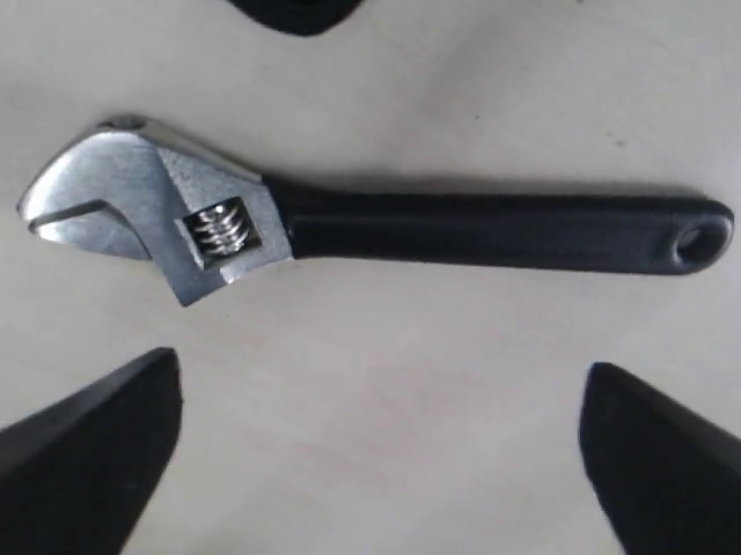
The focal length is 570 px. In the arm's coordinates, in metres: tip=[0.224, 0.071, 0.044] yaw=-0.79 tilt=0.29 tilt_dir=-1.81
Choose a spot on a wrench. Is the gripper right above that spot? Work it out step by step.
Wrench: pixel (383, 220)
Where the gripper would land: (343, 262)
Offset right in the image ≈ 0.010 m
Offset up in the image ≈ 0.018 m
Image right, in the arm's axes = (cos(yaw), sin(yaw)) = (cos(-0.79), sin(-0.79)) = (0.704, -0.710)
Image up, in the arm's axes = (-sin(yaw), cos(yaw)) = (0.710, 0.704)
Move = offset right × image right + offset up × image up = 0.010 × (0.704, -0.710) + 0.018 × (0.710, 0.704) = (0.020, 0.006) m
New position = tip + move = (0.224, 0.071) + (0.020, 0.006) = (0.244, 0.077) m
Length of the move = √(0.020² + 0.006²) = 0.021 m
Lined up (within 0.02 m)? 0.021 ≥ 0.02, so no
